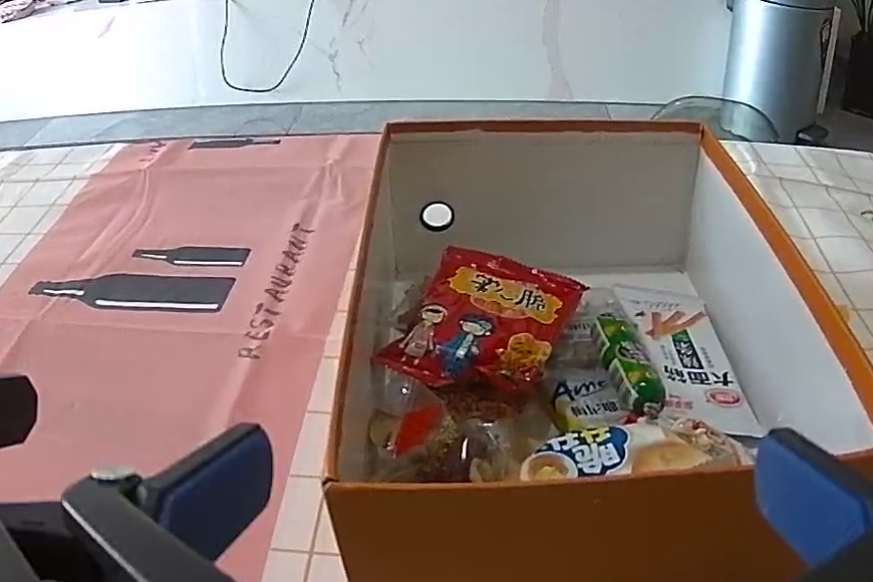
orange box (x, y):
(x=589, y=542)
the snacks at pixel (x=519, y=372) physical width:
0.080 m
